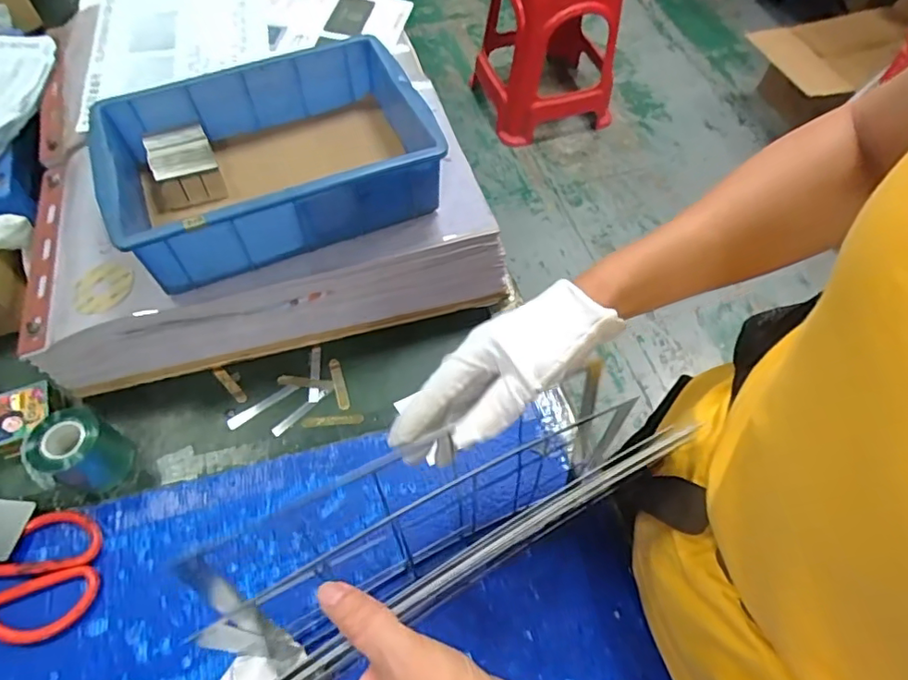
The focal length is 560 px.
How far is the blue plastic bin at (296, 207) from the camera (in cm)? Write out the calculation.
Endpoints: (100, 210), (432, 113)
True size ~ 33.6 cm
Size in pixels = sqrt((432 - 100)**2 + (210 - 113)**2) = 346 px
Distance from the camera = focal length * true size / size in pixels = 560 * 33.6 / 346 = 54.4 cm
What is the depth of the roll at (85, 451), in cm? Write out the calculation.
Endpoints: (20, 451), (136, 451)
True size ~ 10.3 cm
Size in pixels = 136 - 20 = 116 px
Distance from the camera = focal length * true size / size in pixels = 560 * 10.3 / 116 = 49.7 cm
